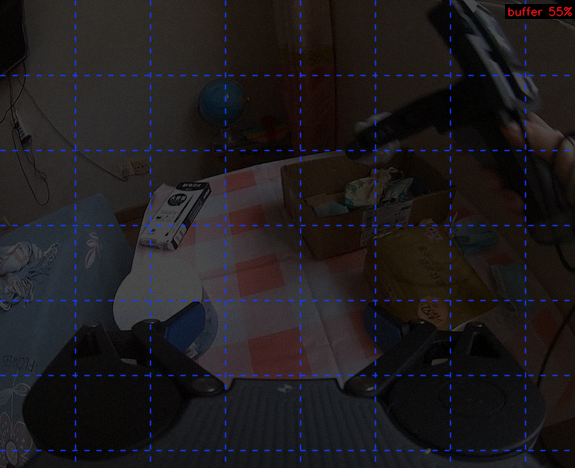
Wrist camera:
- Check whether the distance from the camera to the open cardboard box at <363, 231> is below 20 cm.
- No.
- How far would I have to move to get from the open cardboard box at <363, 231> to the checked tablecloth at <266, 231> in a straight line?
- Roughly 14.5 cm.
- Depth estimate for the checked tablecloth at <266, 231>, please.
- Roughly 39.9 cm.
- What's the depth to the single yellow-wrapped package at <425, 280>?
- Roughly 23.2 cm.
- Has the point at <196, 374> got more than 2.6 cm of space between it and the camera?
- Yes.
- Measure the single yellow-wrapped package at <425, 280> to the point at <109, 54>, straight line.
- Roughly 140.3 cm.
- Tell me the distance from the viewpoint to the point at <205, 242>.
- Roughly 39.3 cm.
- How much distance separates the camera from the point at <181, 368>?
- Roughly 6.5 cm.
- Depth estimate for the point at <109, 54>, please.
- Roughly 78.7 cm.
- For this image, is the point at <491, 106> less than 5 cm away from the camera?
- No.
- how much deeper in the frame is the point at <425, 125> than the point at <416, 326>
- Roughly 5.9 cm.
